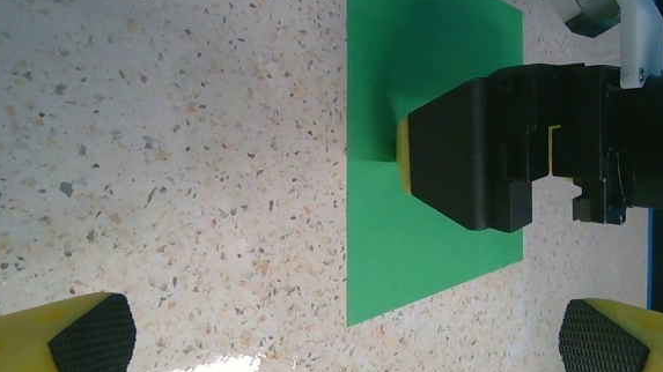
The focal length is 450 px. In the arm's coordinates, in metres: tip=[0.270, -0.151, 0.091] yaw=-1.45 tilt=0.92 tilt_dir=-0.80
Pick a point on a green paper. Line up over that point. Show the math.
Green paper: pixel (426, 31)
Where the gripper would land: (170, 259)
Offset right in the picture ≈ 0.146 m
Offset up in the picture ≈ 0.107 m
Picture right, in the arm's axes = (cos(yaw), sin(yaw)) = (cos(-1.45), sin(-1.45)) = (0.121, -0.993)
Picture up, in the arm's axes = (-sin(yaw), cos(yaw)) = (0.993, 0.121)
Move = offset right × picture right + offset up × picture up = 0.146 × (0.121, -0.993) + 0.107 × (0.993, 0.121) = (0.124, -0.132) m
New position = tip + move = (0.270, -0.151) + (0.124, -0.132) = (0.394, -0.283) m
Distance to move = √(0.124² + (-0.132)²) = 0.181 m
Lined up already (within 0.02 m)? 0.181 ≥ 0.02, so no
